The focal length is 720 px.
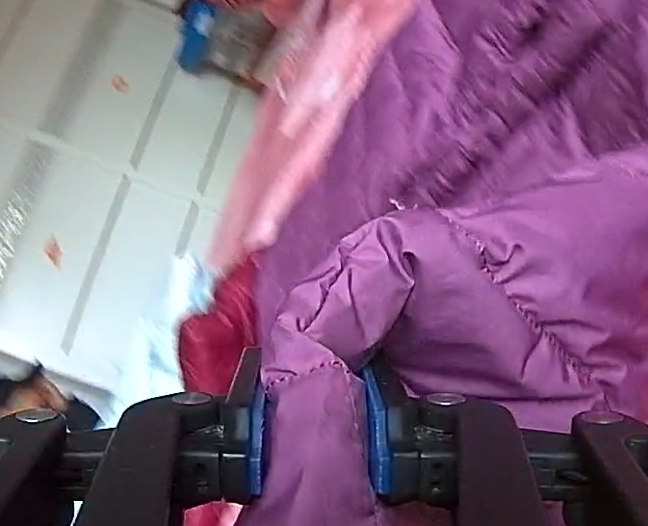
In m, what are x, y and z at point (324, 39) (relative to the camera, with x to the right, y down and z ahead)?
(0.001, -0.402, 1.247)

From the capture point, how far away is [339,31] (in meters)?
1.135

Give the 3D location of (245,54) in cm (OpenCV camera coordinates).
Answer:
(-31.9, -83.0, 277.2)

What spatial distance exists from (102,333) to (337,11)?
1787 mm

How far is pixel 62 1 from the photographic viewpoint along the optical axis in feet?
9.033

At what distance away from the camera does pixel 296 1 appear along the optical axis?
2.004 m

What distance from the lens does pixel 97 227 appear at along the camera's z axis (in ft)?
8.832

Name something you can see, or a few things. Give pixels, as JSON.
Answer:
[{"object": "coat", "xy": [565, 123]}, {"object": "dark cap", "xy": [16, 403]}]

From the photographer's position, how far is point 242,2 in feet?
7.000

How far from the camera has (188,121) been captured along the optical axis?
2.899 metres

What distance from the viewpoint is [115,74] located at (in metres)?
2.808

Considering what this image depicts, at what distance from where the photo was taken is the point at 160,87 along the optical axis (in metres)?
2.872
